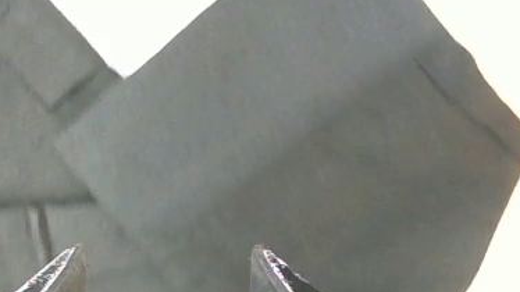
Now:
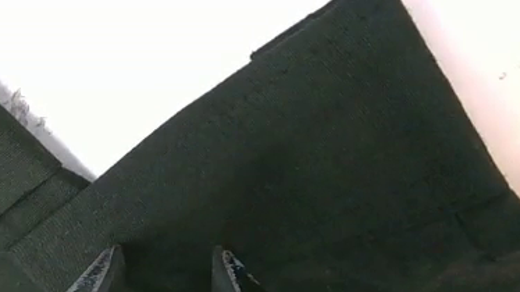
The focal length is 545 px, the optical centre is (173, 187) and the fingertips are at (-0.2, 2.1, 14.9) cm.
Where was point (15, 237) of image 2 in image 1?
[64, 127]
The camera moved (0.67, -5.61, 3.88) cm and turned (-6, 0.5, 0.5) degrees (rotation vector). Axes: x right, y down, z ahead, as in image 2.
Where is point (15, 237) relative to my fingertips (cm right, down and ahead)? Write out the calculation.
Match in image 1: (64, 127)
Lens distortion: small
Without the rotation = (64, 127) rotated by (6, -0.5, -0.5) degrees = (56, 69)
Parallax in y = 69 − 237 = -168 px
Pixels from centre = 69 − 187 = -118 px
Depth = (focal length × move down − pixels from centre × move ahead) / parallax = (545 × (-5.61) − (-118) × 3.88) / (-168) = (-3057.45 − (-457.84)) / (-168) = -2599.61 / (-168) = 15.5 cm
Right of the camera = (x − centre x) × depth / focal length = (15 − 173) × 15.5 / 545 = -4.5 cm
Down from the camera = (y − centre y) × depth / focal length = (237 − 187) × 15.5 / 545 = 1.4 cm
From the fingertips = (right, down, depth) − fingertips = (-4.5, 1.4, 15.5) − (-0.2, 2.1, 14.9) = (-4.3, -0.7, 0.6) cm
Between the fingers? maybe
